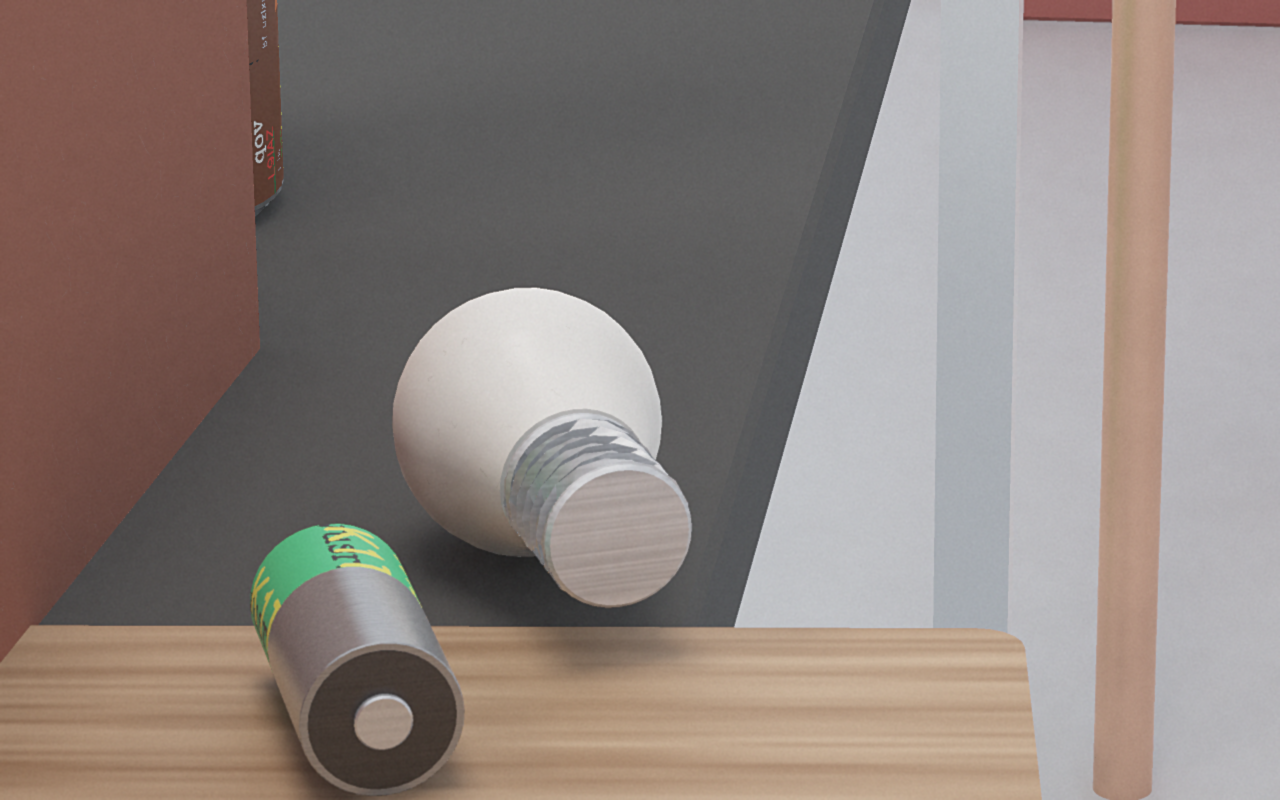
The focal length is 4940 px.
Between the battery near 356,660 and point 1126,657, how much farther out is the latter? A rough figure will do. Answer: Just about 154cm.
what depth is the bulb near 543,443 at
A rough figure will do. Answer: The bulb near 543,443 sits about 82cm away.
What's the spatial distance between point 380,332 and the battery near 356,660? A rough figure will do. Answer: Estimated: 22cm.
camera to point 286,45 distance pls
A rough figure will do. Answer: About 115cm.
What is the distance between the bulb near 543,443 and point 289,143, measured point to point? A rough figure will do. Answer: 28cm or so.
depth of point 536,481
A rough figure will do. Answer: About 81cm from the camera.
I need to know if point 369,771 is closer than 100cm to the camera. True or false? Answer: True
distance camera point 317,770
A rough figure will do. Answer: Its depth is about 76cm.
